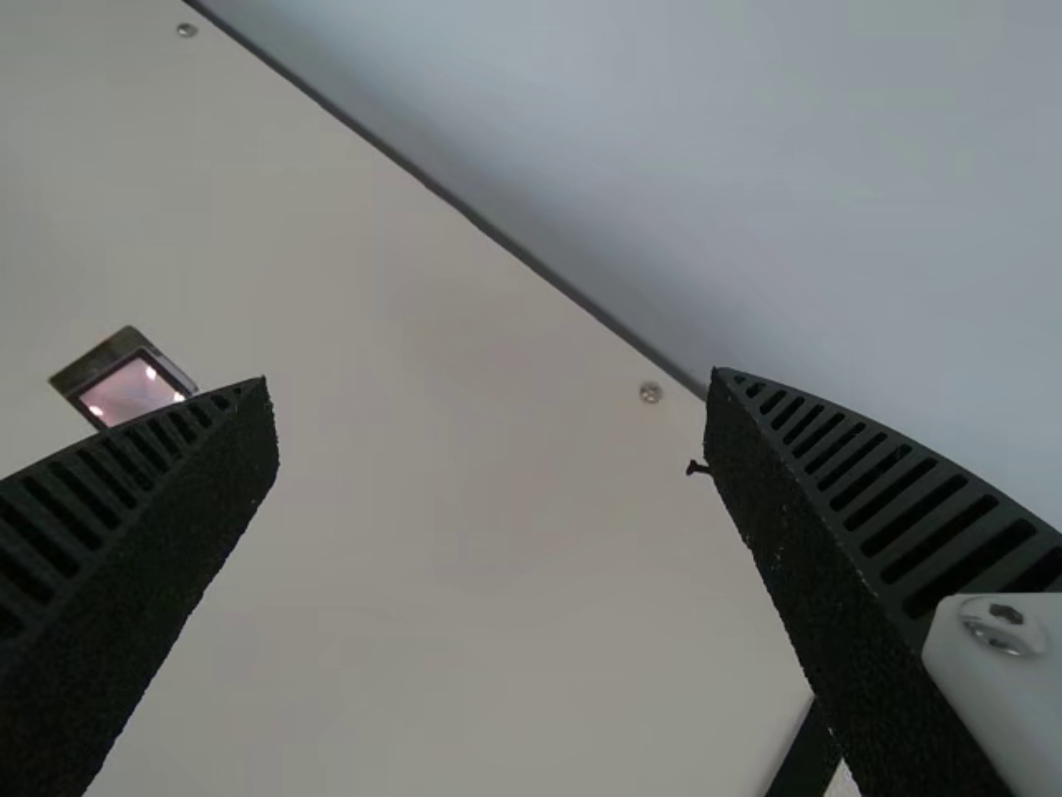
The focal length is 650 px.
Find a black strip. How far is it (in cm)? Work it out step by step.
Pixel: (805, 772)
Endpoints: (791, 747), (835, 770)
Size in the image = √((835 - 791)² + (770 - 747)²) = 50 px
True size ≈ 2.4 cm
Distance = focal length × true size / size in the image = 650 × 2.4 / 50 = 31.2 cm
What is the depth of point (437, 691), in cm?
30.9
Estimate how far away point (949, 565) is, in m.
0.069
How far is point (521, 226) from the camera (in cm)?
47.6
